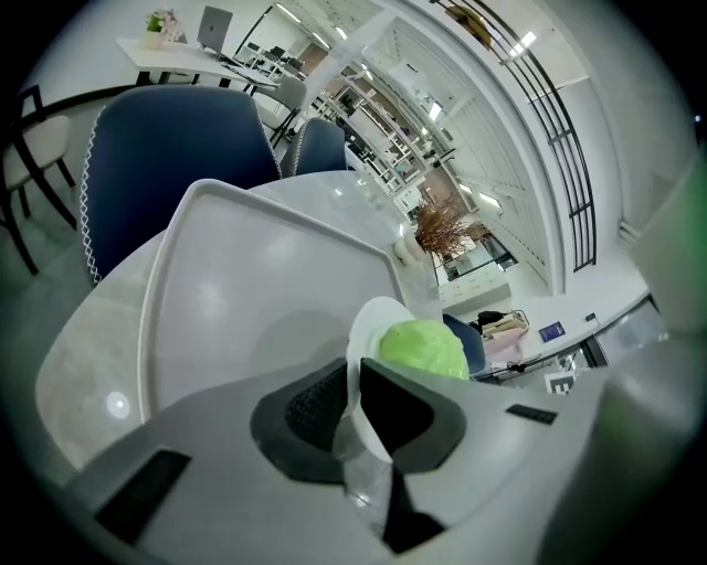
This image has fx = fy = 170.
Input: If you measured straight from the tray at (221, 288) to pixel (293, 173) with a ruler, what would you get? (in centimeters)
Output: ~40.2cm
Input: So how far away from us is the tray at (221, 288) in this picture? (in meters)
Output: ~0.132m
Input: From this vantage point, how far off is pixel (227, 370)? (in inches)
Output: ~4.3in
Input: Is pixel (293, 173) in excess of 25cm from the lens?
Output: yes
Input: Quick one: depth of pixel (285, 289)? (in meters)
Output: ~0.182m
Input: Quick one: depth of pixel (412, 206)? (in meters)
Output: ~4.993m
